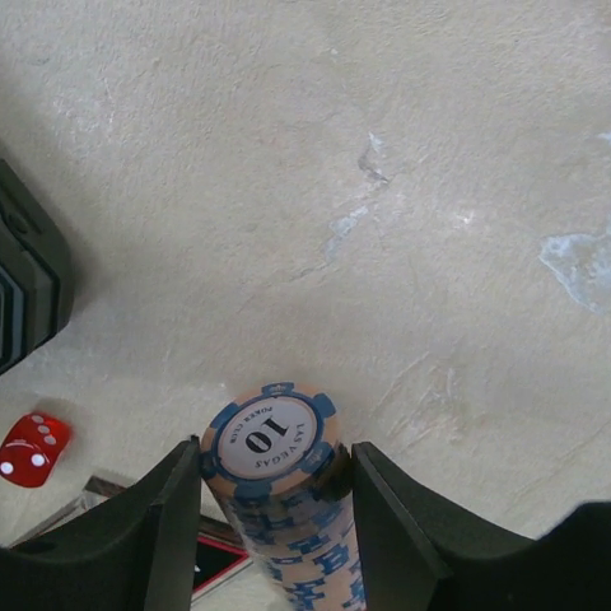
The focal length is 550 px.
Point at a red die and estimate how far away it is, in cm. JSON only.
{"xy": [40, 435], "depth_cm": 17.9}
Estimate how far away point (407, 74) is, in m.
0.164
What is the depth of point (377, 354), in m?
0.187
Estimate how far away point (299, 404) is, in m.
0.148
